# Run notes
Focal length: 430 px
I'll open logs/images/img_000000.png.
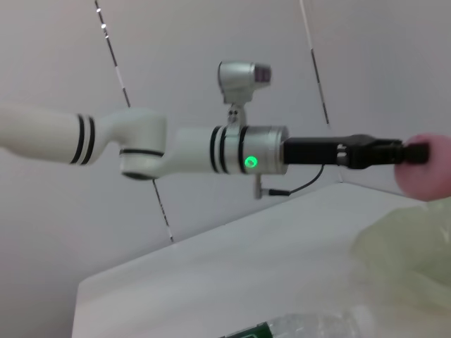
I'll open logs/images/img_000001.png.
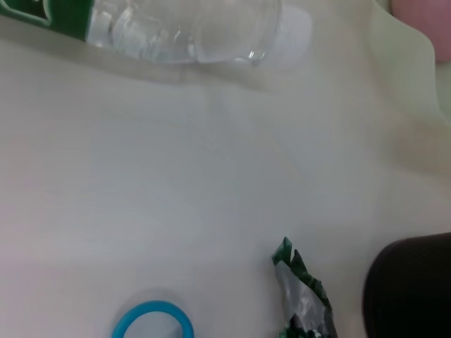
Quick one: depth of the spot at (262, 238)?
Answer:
207 millimetres
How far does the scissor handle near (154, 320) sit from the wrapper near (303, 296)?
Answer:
64 millimetres
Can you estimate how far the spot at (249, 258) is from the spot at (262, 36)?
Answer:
104 millimetres
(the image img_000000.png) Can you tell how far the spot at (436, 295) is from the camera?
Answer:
424 millimetres
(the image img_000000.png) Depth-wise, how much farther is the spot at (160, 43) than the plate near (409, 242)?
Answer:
263 millimetres
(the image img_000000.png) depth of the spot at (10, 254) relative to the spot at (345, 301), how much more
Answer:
307 millimetres
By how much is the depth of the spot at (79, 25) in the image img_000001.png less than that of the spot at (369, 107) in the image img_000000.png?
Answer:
595 millimetres
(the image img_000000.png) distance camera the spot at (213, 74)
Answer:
847 millimetres
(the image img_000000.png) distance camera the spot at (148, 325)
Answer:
572 millimetres
